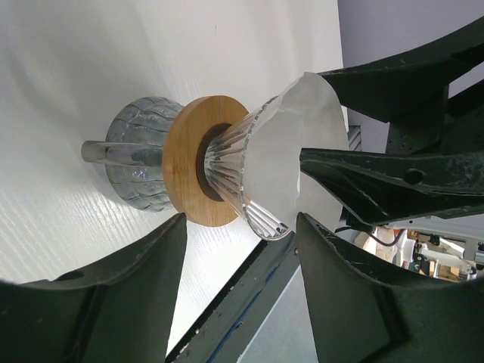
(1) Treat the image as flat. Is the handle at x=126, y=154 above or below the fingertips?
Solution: above
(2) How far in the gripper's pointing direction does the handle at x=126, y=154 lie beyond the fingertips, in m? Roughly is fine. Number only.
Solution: 0.07
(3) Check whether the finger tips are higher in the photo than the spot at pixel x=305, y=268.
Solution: yes
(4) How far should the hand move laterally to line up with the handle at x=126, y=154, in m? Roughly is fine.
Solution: 0.08 left
